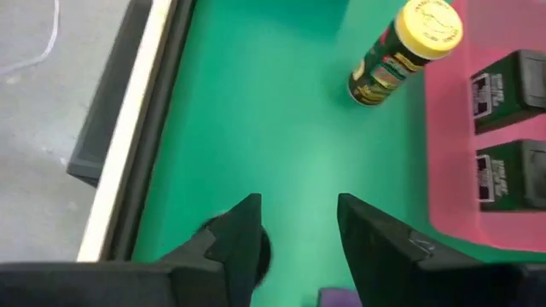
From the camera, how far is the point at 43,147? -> approx. 1035 millimeters
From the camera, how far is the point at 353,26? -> approx. 325 millimeters
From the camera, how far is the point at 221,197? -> approx. 257 millimeters
